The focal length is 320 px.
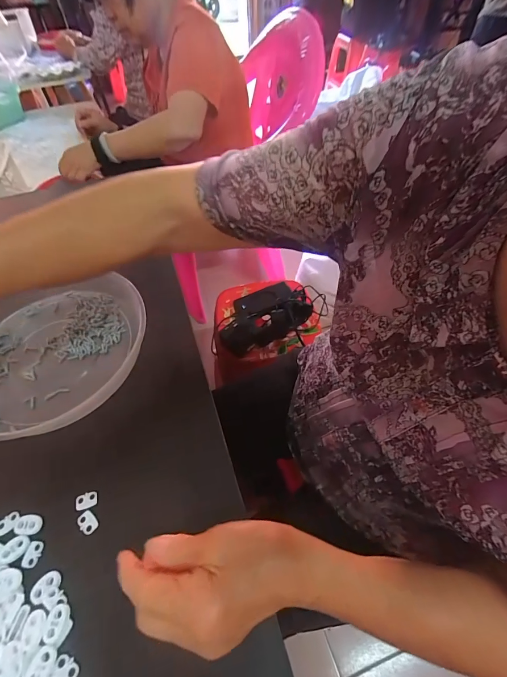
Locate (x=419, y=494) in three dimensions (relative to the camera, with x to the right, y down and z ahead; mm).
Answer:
(145, 136, 278)

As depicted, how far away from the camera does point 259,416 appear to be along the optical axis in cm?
54.8

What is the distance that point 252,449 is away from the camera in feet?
1.767

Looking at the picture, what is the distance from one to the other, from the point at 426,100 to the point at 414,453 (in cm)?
25.3

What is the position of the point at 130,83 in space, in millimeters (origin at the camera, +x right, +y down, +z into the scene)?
(-563, -1166, 1454)

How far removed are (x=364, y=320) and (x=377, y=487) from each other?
17.5 centimetres

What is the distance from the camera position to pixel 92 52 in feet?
4.233

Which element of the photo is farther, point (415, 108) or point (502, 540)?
point (502, 540)

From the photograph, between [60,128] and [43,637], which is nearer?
[43,637]

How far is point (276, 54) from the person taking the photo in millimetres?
1093

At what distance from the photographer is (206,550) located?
0.677 feet

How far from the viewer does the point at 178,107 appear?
31.54 inches

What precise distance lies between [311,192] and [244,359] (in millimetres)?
559

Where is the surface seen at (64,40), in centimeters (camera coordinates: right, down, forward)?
(-82.7, -130.2, 139.0)

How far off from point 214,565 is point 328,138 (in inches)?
11.00

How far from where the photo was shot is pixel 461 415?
0.774 feet

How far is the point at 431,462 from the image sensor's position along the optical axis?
0.854 feet

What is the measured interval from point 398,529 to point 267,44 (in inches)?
59.25

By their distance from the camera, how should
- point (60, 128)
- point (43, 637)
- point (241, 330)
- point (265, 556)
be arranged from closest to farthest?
point (265, 556), point (43, 637), point (241, 330), point (60, 128)

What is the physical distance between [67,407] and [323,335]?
13.51 inches

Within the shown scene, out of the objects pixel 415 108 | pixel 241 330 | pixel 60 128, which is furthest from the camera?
pixel 60 128

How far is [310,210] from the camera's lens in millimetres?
233

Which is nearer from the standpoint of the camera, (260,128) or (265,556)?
(265,556)
